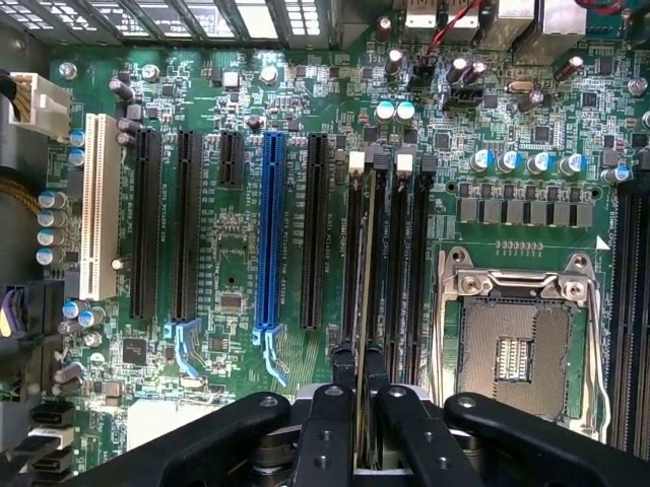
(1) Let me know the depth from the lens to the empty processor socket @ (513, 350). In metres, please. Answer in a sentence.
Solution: Relative to the camera, the empty processor socket @ (513, 350) sits at a depth of 0.185 metres.
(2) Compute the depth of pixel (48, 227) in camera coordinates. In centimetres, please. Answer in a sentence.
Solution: Seen from the camera, pixel (48, 227) lies at a depth of 19.3 centimetres.
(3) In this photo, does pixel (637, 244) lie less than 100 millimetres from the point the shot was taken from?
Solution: No.
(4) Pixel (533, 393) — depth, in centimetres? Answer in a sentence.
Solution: Seen from the camera, pixel (533, 393) lies at a depth of 18.5 centimetres.
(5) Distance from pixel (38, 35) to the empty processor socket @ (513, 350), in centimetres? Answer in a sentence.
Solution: The vector from the empty processor socket @ (513, 350) to pixel (38, 35) has a length of 26.9 centimetres.
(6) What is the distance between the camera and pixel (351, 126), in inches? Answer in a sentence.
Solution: Pixel (351, 126) appears at a camera distance of 7.5 inches.
